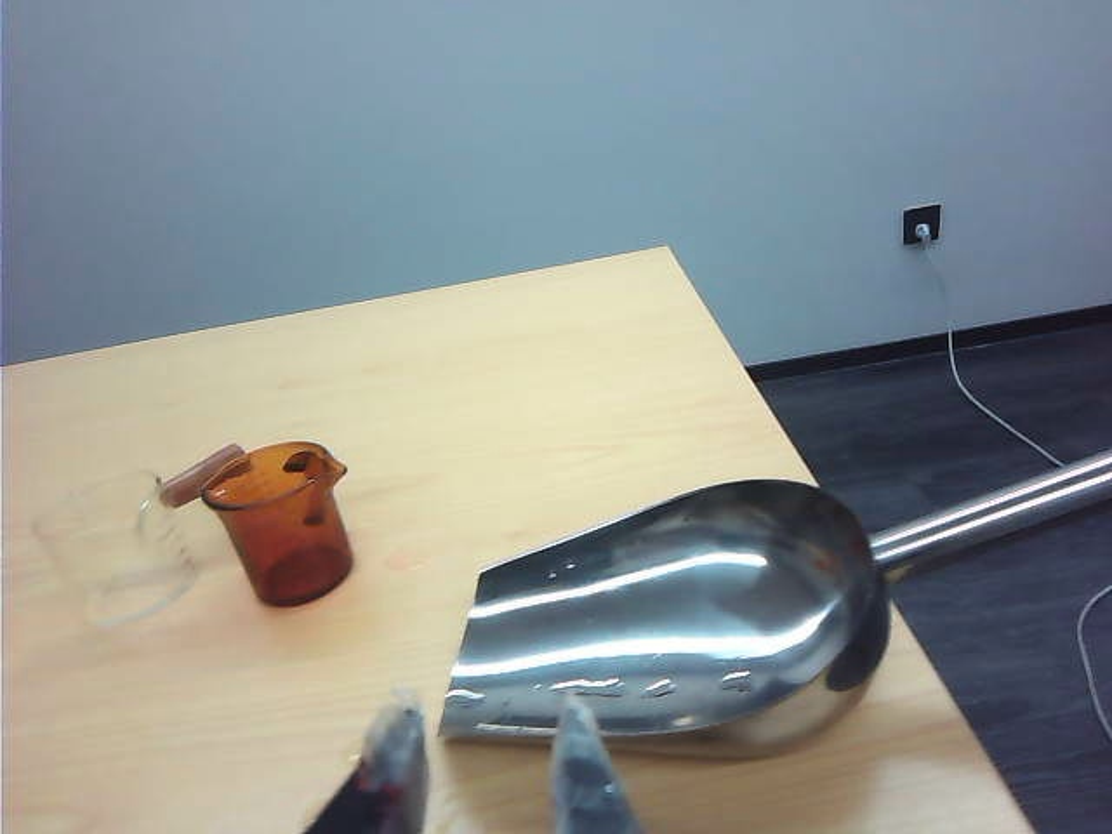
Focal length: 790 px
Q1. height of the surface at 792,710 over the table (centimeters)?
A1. 2.3

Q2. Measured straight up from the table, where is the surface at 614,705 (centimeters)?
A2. 1.7

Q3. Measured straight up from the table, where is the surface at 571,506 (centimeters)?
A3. 0.0

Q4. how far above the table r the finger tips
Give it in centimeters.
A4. 16.4

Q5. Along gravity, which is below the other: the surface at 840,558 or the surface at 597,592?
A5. surface at 597,592

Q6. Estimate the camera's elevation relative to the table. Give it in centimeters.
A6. 24.0

